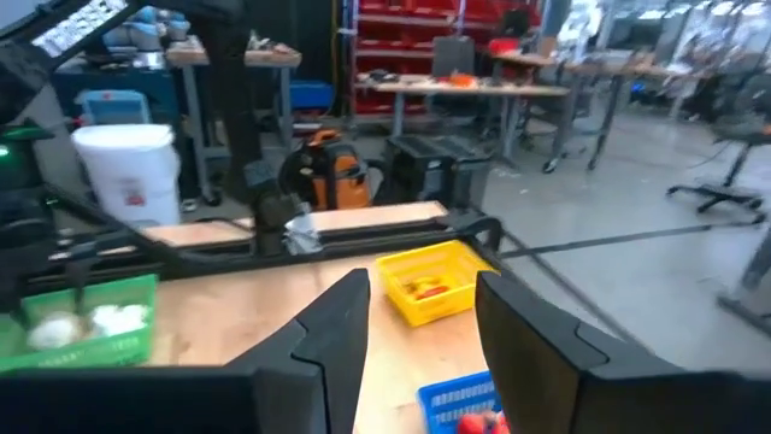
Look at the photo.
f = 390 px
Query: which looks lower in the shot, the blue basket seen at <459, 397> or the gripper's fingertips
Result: the blue basket seen at <459, 397>
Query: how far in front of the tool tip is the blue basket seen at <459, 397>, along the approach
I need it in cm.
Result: 22 centimetres
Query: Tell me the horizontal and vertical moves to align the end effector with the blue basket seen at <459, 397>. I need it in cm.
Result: right 6 centimetres / down 26 centimetres
